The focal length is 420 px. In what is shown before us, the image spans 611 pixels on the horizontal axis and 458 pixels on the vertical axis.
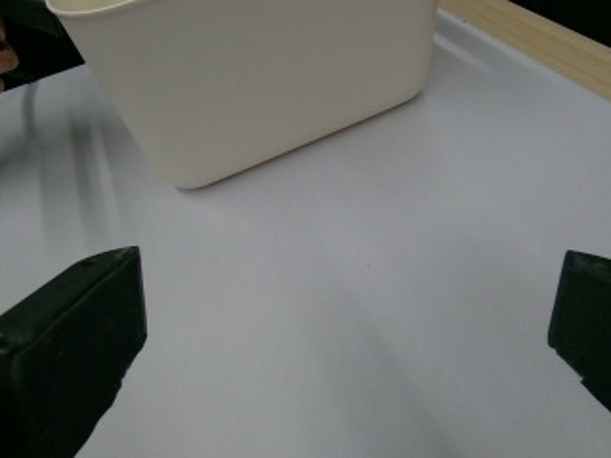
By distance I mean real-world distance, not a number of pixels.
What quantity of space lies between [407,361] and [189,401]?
0.123 m

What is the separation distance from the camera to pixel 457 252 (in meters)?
0.266

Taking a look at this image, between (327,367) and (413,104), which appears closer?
(327,367)

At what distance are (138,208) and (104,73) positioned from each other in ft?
0.392

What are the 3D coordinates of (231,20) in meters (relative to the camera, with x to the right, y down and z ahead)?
(-0.042, -0.120, 0.237)

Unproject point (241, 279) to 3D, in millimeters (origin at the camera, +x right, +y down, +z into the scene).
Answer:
(-42, 34, 276)

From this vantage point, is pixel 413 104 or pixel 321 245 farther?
pixel 413 104

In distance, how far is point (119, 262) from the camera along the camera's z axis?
79 mm

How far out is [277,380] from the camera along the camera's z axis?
23.1 centimetres

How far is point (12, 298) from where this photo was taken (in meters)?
0.292

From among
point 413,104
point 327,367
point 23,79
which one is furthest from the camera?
point 23,79

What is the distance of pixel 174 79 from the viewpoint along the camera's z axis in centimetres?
24.9

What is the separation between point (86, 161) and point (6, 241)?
0.311 ft

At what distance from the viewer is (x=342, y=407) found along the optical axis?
0.218m

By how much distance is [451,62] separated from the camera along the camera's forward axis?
1.292 ft

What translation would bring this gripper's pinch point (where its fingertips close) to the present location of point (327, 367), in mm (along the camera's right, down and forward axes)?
(4, 71, 120)

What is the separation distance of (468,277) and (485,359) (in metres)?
0.052

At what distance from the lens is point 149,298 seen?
277 mm

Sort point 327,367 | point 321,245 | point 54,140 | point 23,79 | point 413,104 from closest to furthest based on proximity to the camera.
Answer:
point 327,367 < point 321,245 < point 413,104 < point 54,140 < point 23,79

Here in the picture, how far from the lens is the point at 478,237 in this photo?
0.886 ft

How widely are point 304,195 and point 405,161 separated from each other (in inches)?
3.28

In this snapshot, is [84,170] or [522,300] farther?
[84,170]

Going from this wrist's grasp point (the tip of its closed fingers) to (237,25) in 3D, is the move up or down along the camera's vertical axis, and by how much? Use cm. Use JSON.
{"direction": "up", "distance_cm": 12.5}

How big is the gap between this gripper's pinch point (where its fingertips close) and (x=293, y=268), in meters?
0.165

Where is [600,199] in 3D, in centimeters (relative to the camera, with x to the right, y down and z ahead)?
(19.7, -2.0, 27.5)

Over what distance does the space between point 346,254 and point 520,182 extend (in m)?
0.136

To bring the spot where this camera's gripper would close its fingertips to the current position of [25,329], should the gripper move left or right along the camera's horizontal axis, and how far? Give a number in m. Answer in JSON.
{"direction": "left", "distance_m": 0.048}
